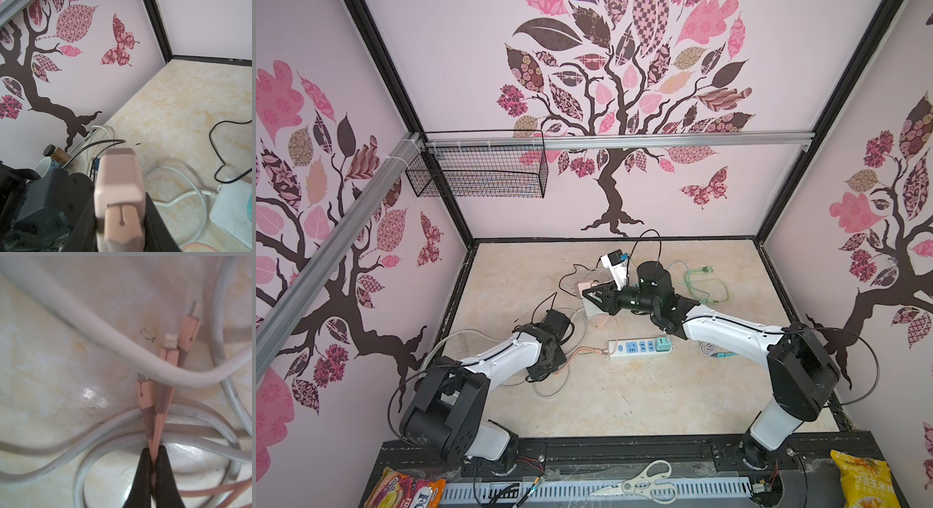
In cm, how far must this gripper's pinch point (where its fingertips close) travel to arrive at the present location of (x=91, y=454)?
4.2

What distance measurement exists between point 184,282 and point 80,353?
0.068m

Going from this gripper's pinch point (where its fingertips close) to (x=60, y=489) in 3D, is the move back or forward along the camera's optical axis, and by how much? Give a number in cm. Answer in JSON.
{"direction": "forward", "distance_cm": 2.7}

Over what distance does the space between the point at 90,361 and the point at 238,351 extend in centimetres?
8.7

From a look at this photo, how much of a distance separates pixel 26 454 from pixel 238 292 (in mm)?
165

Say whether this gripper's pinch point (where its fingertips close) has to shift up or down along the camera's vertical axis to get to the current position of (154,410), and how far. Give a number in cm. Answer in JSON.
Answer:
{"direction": "up", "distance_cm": 3.1}

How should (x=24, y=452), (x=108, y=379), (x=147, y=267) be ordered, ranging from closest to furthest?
1. (x=147, y=267)
2. (x=108, y=379)
3. (x=24, y=452)

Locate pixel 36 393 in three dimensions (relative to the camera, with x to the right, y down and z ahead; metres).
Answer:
(-0.055, 0.006, 0.100)

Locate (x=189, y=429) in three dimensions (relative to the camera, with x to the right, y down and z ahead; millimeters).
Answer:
(43, 29, 89)

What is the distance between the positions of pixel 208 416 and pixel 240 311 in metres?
0.060

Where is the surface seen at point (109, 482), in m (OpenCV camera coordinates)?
(-0.012, 0.070, 0.114)

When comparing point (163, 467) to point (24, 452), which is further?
point (24, 452)

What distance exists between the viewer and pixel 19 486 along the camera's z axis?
0.126 meters

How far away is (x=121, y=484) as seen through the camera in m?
0.113

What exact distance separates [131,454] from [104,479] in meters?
0.029

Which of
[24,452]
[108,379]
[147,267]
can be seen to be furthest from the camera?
[24,452]

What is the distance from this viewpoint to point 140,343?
0.263ft

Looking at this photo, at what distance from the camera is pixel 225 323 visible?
0.068m

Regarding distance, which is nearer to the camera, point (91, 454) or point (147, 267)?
point (147, 267)

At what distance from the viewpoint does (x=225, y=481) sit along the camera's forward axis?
3.84 inches

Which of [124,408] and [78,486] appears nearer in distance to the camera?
[124,408]

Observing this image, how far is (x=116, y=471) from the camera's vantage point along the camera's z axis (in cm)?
11.0

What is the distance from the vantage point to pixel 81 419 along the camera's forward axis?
0.101 meters

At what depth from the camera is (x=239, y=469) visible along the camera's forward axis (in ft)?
0.302

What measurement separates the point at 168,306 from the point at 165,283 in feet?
0.034

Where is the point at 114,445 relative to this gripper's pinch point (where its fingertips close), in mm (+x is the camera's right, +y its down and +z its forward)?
(-24, -7, 6)

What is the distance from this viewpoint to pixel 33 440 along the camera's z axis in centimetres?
11.1
